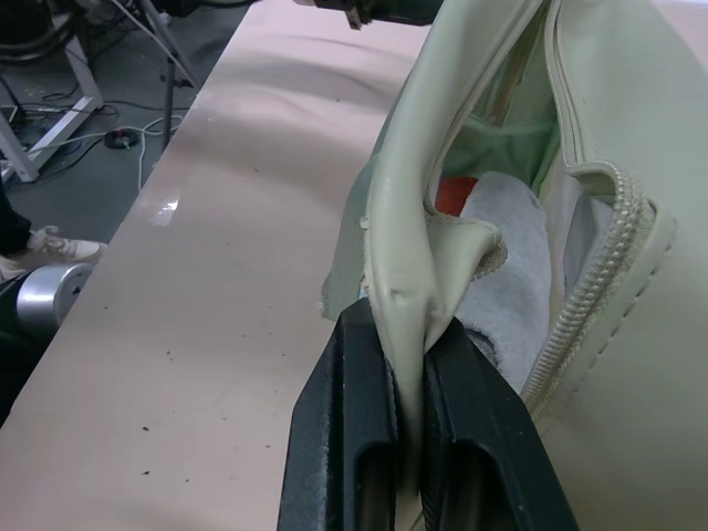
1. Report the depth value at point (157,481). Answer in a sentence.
The depth is 7.2 inches.
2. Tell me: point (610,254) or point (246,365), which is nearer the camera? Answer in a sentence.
Pretty sure it's point (610,254).
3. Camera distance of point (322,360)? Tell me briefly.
About 2.7 inches.
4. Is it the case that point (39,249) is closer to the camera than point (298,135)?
no
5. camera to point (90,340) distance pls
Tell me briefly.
Approximately 8.8 inches.
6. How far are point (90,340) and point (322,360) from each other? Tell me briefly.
Roughly 8.0 inches.
